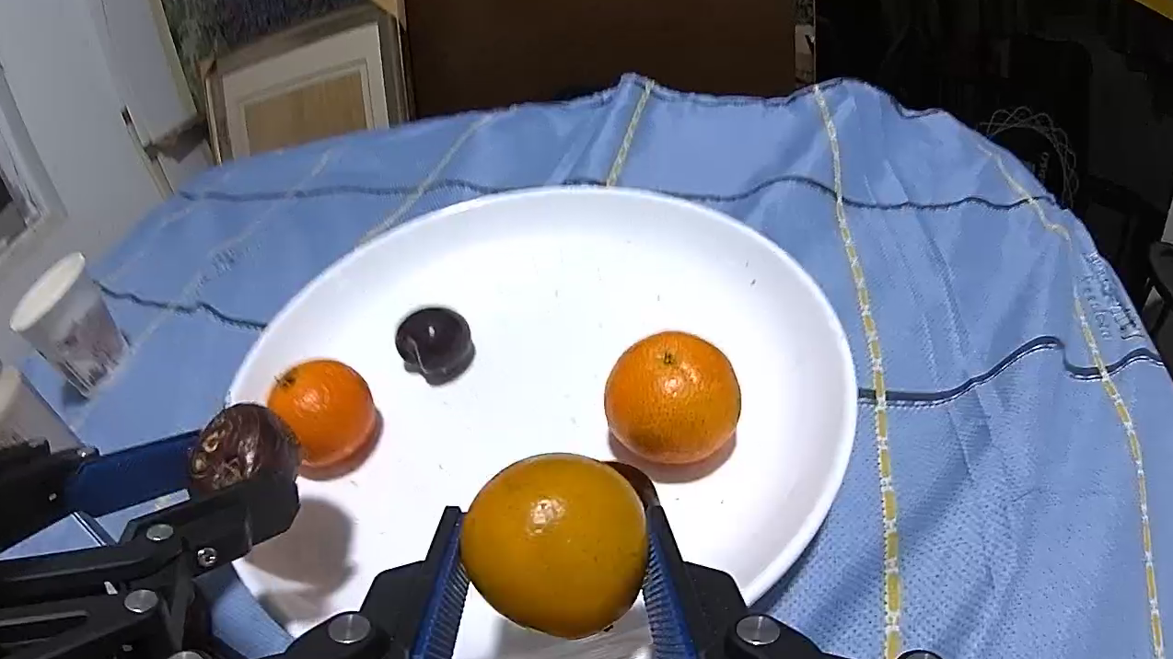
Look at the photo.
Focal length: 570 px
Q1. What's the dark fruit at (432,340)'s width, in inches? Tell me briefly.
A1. 1.3 inches

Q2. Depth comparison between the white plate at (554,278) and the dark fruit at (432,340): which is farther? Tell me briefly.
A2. The white plate is the farther one.

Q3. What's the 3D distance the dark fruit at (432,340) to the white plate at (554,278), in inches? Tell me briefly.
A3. They're about 3.2 inches apart.

